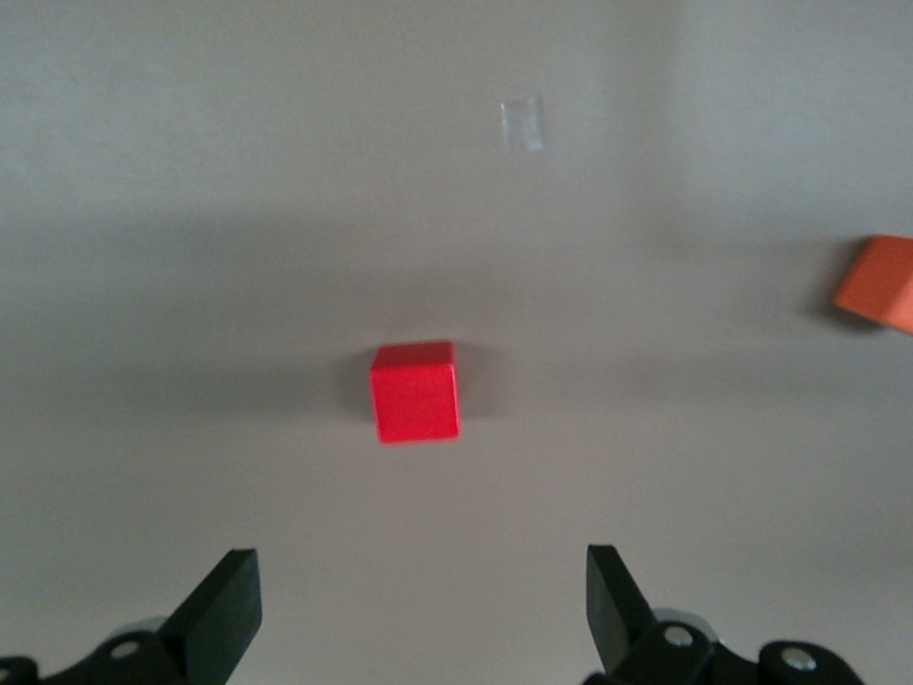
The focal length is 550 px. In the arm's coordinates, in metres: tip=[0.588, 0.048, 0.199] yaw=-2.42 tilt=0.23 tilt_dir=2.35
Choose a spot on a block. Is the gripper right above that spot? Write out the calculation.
Block: pixel (414, 374)
Where the gripper would land: (438, 364)
Error right in the picture ≈ -0.014 m
Error up in the picture ≈ -0.004 m
Picture right, in the arm's axes = (cos(yaw), sin(yaw)) = (cos(-2.42), sin(-2.42)) = (-0.751, -0.661)
Picture up, in the arm's axes = (-sin(yaw), cos(yaw)) = (0.661, -0.751)
Move = error right × picture right + error up × picture up = -0.014 × (-0.751, -0.661) + (-0.004) × (0.661, -0.751) = (0.008, 0.012) m
Goal = tip + move = (0.588, 0.048) + (0.008, 0.012) = (0.596, 0.060) m
Length of the move = √(0.008² + 0.012²) = 0.014 m
Lined up (within 0.02 m)? 0.014 < 0.02, so yes
